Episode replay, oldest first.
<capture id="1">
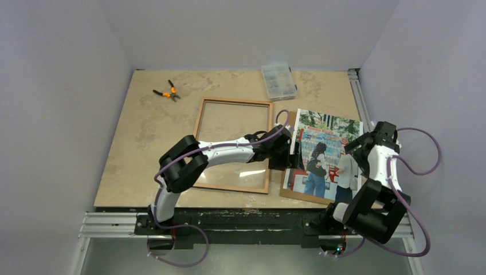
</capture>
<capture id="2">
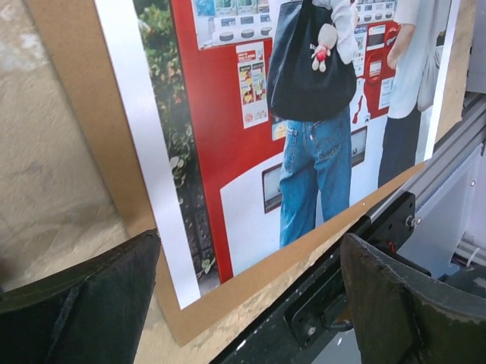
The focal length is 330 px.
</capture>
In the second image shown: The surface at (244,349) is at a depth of 10.6 inches.
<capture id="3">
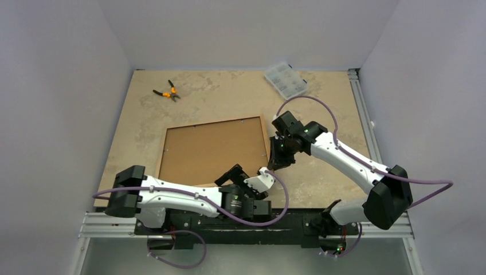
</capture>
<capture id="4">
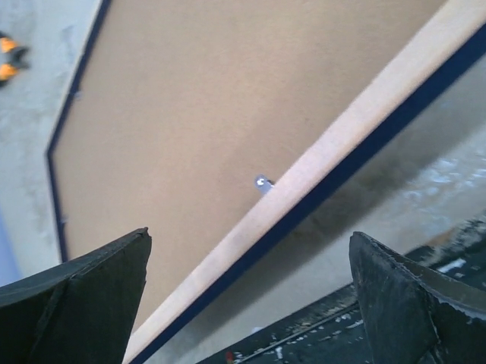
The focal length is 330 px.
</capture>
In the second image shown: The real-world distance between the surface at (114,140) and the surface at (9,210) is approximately 1.9 inches.
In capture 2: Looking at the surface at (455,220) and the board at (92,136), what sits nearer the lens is the board at (92,136).
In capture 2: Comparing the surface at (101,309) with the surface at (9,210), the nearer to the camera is the surface at (101,309).
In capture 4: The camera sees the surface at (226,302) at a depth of 12.6 inches.
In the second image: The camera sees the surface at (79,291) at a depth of 3.4 inches.
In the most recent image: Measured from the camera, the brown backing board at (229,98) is 11.0 inches away.
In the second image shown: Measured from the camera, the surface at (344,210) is 10.9 inches away.
